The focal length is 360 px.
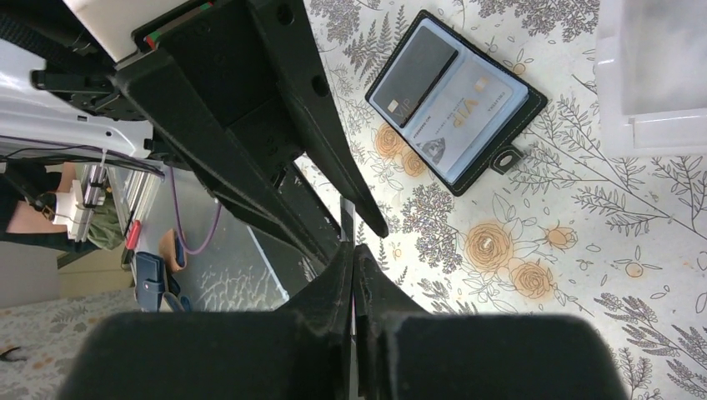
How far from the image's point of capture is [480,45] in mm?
313

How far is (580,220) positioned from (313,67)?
21.4 centimetres

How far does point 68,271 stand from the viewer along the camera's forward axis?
2285mm

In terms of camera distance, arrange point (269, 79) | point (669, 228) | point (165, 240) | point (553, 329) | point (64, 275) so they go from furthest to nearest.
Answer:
point (64, 275), point (165, 240), point (669, 228), point (269, 79), point (553, 329)

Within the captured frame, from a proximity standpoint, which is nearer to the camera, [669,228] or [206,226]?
[669,228]

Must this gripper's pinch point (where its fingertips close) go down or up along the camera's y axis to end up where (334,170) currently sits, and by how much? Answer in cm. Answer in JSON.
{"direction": "up", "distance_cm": 3.5}

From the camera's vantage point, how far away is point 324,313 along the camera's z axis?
0.075 m

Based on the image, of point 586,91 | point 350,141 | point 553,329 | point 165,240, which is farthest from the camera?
point 165,240

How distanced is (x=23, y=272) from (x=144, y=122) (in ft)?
8.068

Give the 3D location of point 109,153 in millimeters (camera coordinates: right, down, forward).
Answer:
(-452, -92, 652)

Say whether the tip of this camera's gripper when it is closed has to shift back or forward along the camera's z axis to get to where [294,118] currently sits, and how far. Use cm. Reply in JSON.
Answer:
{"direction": "forward", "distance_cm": 3.2}

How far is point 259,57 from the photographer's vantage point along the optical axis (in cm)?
16.0

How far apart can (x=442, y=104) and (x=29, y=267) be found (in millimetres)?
2775

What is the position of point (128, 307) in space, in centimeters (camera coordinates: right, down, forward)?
(-138.5, 62.5, 216.7)

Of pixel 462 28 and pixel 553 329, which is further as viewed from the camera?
pixel 462 28

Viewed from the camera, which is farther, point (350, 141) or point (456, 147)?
point (350, 141)

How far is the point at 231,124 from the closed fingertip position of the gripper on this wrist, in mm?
84

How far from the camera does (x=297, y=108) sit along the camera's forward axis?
16.9 cm

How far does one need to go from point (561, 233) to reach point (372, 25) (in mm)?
292

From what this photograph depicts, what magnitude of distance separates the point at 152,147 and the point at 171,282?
0.366 m

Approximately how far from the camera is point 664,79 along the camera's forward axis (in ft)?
0.743

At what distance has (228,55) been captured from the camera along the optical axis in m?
0.152

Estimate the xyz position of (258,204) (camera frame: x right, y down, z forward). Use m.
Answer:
(-0.044, 0.000, 0.162)

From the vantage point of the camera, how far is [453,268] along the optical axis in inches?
12.49

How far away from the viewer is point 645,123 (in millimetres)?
197

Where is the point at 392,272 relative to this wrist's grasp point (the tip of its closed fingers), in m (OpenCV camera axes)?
(0.036, 0.050, 0.211)
